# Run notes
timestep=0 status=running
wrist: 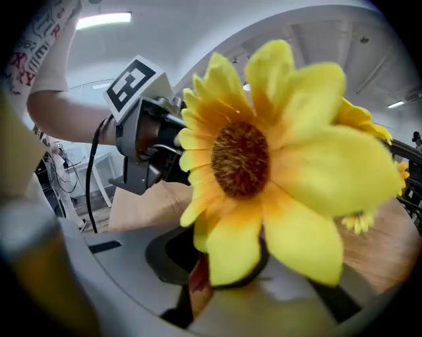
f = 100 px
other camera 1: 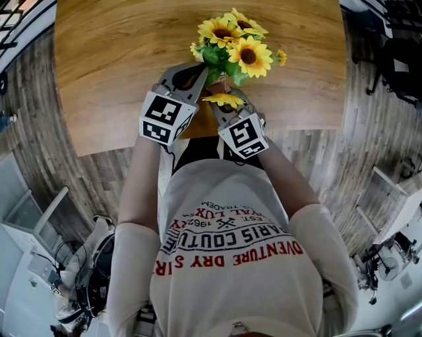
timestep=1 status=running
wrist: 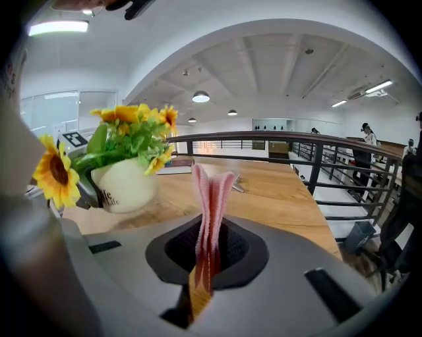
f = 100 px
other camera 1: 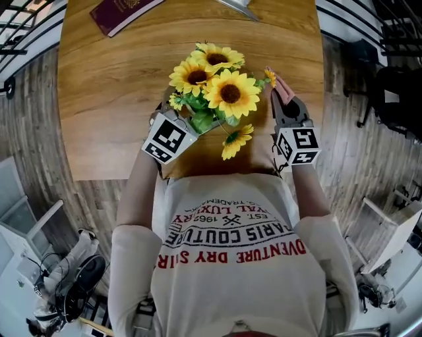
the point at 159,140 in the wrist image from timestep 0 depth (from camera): 0.097 m
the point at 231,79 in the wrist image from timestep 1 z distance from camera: 3.301 m
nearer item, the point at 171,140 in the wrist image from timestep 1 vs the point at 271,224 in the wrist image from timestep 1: The point at 271,224 in the wrist image from timestep 1
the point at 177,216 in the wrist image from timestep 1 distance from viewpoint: 0.239 m
